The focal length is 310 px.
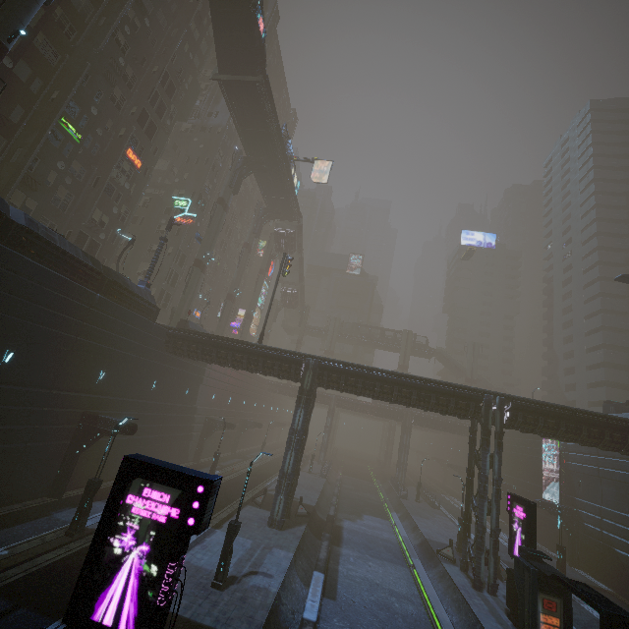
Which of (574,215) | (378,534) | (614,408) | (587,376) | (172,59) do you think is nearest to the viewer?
(378,534)

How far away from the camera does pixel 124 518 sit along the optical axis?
22.8 ft

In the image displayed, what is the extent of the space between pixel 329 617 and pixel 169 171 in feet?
179

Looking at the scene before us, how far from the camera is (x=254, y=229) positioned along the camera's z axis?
2010 inches

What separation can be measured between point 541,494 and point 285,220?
174 feet

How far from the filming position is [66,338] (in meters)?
17.9

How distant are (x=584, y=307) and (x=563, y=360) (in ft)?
34.5

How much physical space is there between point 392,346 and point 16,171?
6590 cm

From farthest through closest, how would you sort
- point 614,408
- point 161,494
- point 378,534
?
point 614,408 → point 378,534 → point 161,494

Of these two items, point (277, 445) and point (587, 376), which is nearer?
point (587, 376)

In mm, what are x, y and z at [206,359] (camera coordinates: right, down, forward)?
(-9041, 3757, 26422)

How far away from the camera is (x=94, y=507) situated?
18.5m

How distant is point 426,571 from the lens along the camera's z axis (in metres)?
22.9

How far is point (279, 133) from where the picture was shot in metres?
38.4

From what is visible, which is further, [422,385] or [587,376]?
[587,376]

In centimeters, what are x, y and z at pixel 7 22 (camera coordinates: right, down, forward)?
(-1590, -1514, 1628)

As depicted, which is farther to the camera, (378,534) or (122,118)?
(122,118)

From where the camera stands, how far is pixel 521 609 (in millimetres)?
14945

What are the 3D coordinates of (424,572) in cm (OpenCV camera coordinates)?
(738, 1738, 2119)

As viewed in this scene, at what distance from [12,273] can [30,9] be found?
15.1 m

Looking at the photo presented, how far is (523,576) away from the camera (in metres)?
15.2

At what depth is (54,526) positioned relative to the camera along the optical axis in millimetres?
15500

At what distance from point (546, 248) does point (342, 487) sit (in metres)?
70.8
